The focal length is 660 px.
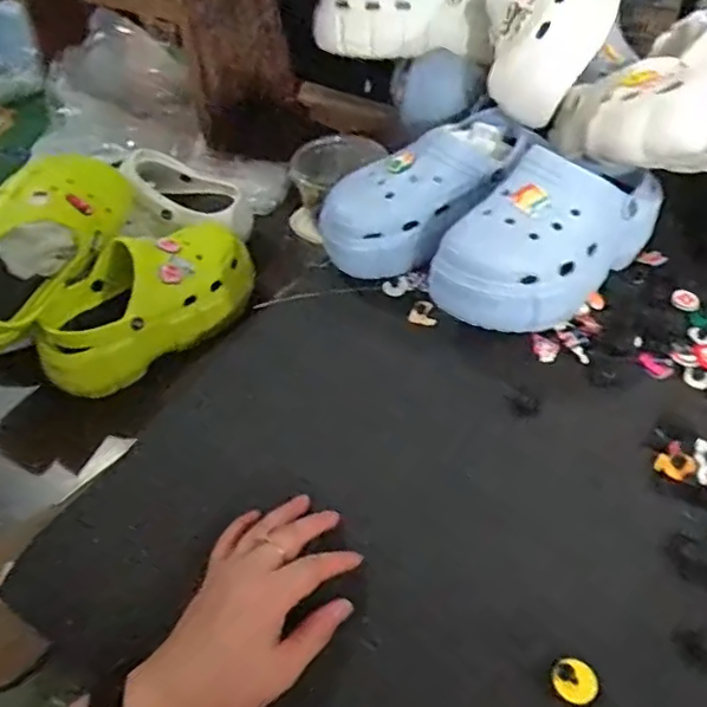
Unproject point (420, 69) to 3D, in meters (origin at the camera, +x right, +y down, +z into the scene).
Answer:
(0.082, -0.349, 0.811)

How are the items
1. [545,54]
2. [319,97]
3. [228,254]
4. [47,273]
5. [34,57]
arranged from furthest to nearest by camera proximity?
[319,97]
[34,57]
[228,254]
[47,273]
[545,54]

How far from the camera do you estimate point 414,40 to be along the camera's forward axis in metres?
0.83

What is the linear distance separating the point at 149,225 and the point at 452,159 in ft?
1.26

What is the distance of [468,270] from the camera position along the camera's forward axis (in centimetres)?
55.2

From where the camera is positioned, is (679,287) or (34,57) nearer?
(679,287)

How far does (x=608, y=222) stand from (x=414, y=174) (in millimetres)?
180

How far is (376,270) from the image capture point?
2.127 feet

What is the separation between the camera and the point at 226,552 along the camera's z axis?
438 millimetres

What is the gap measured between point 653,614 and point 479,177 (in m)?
0.40

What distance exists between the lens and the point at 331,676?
0.41m

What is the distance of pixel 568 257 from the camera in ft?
1.79

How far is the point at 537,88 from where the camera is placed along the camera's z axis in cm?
63.0

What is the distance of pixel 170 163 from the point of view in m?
0.86

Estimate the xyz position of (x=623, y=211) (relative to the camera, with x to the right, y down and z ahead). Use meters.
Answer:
(0.239, -0.126, 0.585)

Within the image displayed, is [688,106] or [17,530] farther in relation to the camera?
[17,530]

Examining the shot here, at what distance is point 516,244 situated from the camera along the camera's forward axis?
549 mm

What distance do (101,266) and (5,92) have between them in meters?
0.51

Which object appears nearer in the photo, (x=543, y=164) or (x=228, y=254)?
(x=543, y=164)

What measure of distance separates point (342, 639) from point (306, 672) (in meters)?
0.03

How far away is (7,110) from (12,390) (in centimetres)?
53.1

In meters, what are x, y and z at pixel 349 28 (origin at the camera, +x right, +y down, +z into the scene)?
(-0.005, -0.389, 0.791)

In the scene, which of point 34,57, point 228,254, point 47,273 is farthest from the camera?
point 34,57
